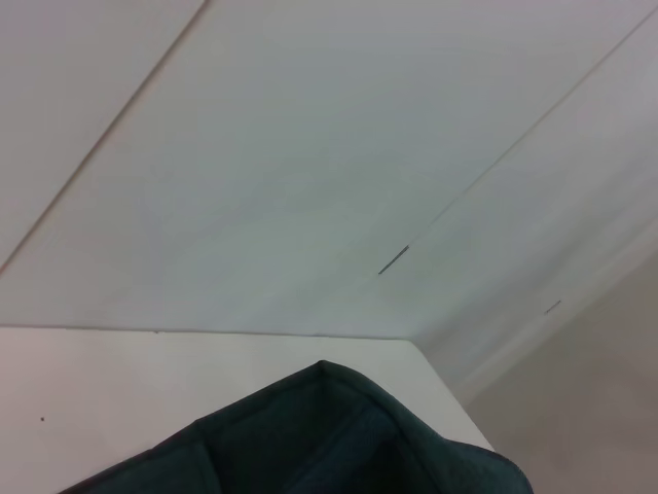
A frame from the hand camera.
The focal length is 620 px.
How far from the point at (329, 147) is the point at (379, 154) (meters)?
0.056
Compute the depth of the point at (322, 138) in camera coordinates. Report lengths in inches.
16.4
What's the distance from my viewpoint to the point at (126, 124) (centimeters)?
32.3
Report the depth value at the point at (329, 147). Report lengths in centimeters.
42.9
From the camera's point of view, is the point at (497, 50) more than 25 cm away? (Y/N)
Y.
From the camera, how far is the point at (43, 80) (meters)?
0.280
